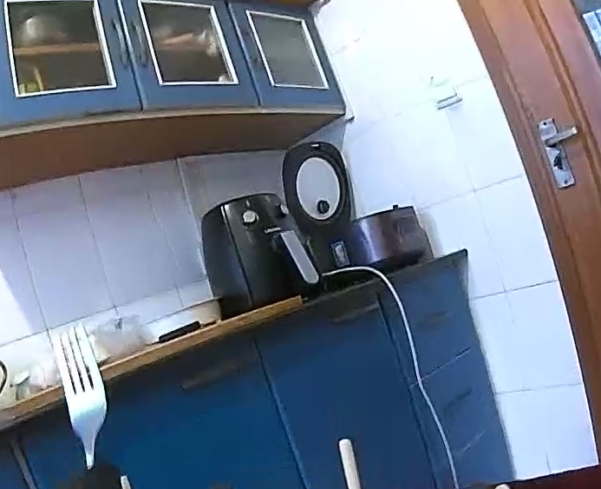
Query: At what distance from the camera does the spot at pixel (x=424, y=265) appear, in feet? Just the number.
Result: 4.5
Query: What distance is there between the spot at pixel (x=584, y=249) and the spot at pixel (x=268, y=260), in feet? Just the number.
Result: 2.6
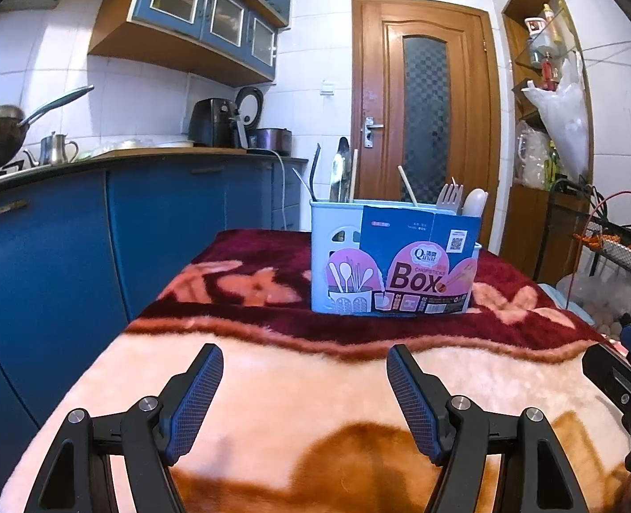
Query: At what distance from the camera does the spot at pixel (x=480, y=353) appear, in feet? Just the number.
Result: 0.7
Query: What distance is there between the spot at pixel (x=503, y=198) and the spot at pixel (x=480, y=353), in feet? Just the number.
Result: 4.8
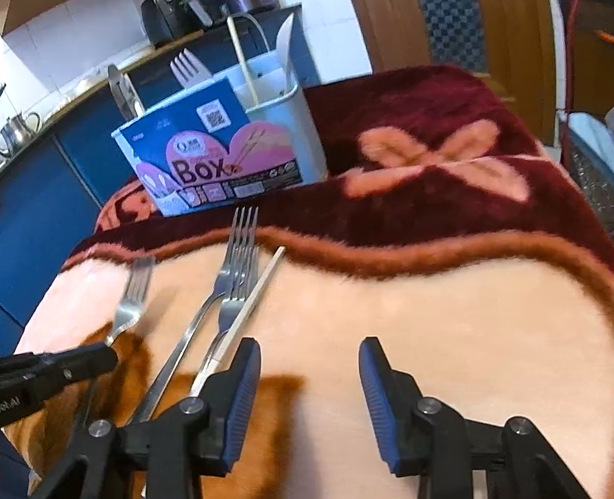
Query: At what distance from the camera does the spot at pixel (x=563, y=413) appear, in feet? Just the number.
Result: 0.3
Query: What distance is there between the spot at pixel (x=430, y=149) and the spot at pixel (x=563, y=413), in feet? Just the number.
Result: 0.8
